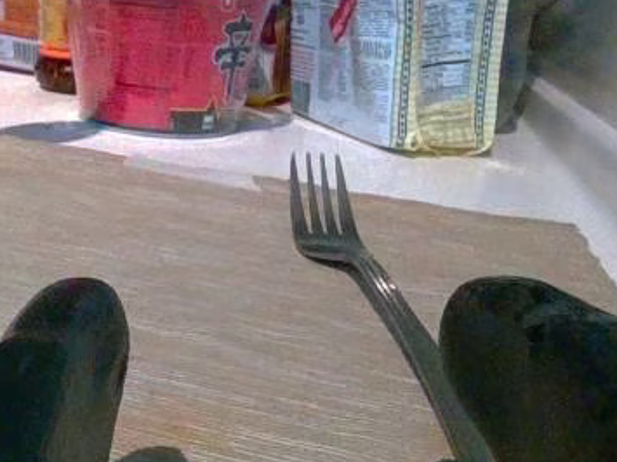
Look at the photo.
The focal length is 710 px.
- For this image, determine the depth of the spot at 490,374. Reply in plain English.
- Estimated at 94mm.
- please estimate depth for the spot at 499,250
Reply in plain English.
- About 275mm from the camera.
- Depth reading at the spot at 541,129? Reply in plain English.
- The camera is 506mm from the spot at 541,129.
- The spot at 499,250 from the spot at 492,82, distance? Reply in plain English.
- Estimated: 197mm.
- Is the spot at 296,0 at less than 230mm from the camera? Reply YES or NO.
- NO
